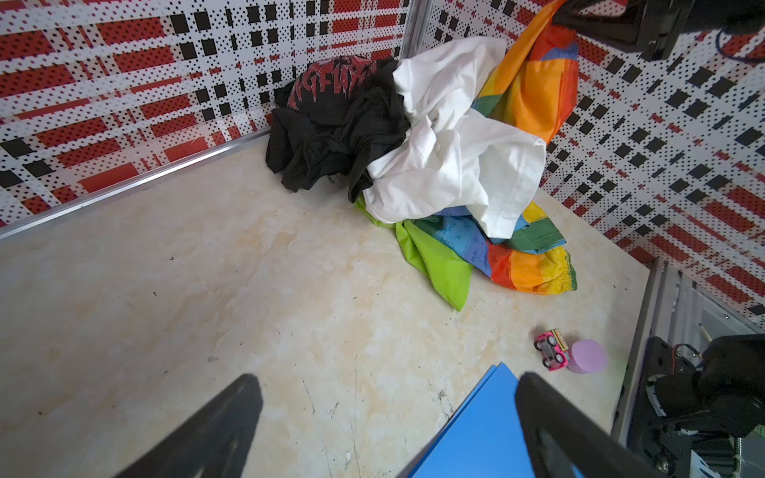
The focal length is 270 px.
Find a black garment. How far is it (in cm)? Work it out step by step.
Location: (338, 122)
Edges: (333, 174), (349, 56)
Apparent size = √((349 − 333)² + (174 − 56)²) = 119 px
True size ≈ 20.1 cm
Distance = focal length × true size ÷ apparent size = 270 × 20.1 ÷ 119 = 45.6 cm
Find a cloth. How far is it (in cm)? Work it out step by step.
Location: (527, 95)
Edges: (510, 48), (576, 94)
Apparent size = √((576 − 510)² + (94 − 48)²) = 80 px
True size ≈ 9.0 cm
Distance = focal length × true size ÷ apparent size = 270 × 9.0 ÷ 80 = 30.4 cm
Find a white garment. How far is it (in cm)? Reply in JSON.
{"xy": [466, 160], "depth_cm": 32.5}
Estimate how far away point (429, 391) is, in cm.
34.1
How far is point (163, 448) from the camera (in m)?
0.064
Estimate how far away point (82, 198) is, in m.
0.402
